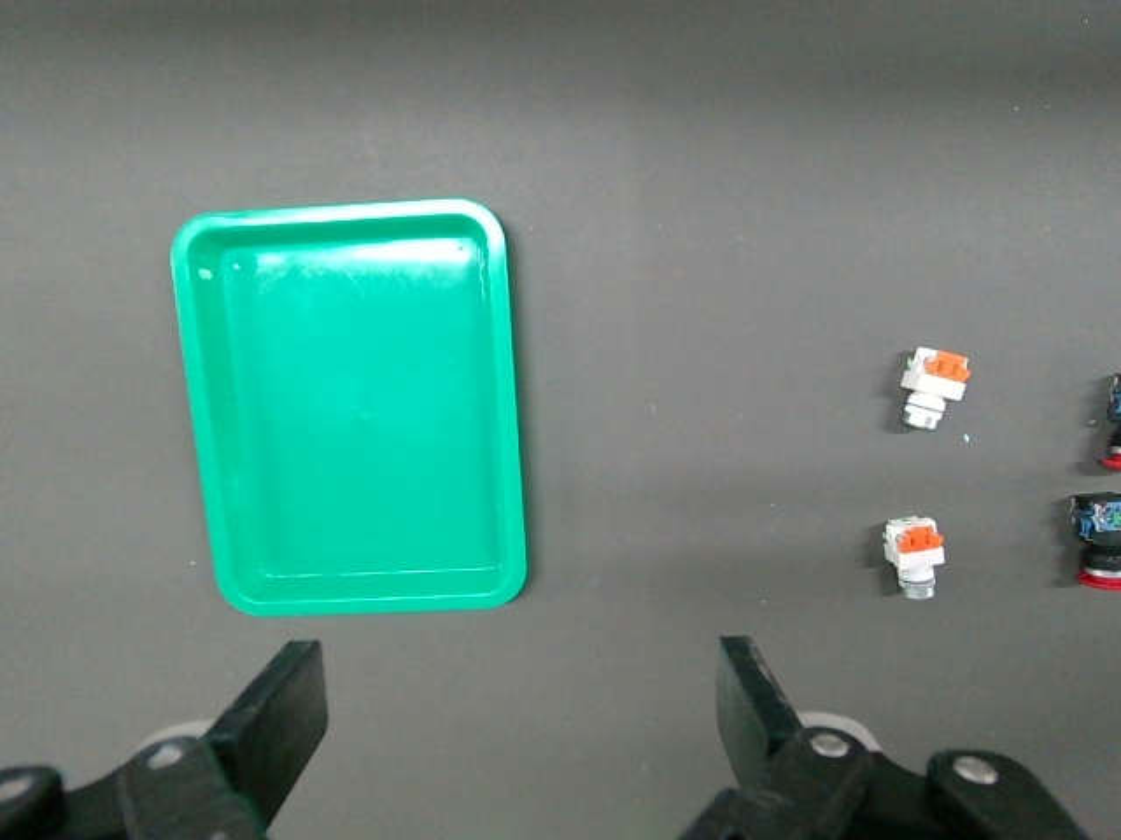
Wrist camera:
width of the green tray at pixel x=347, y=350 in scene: 26 centimetres.
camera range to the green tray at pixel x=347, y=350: 56 centimetres.
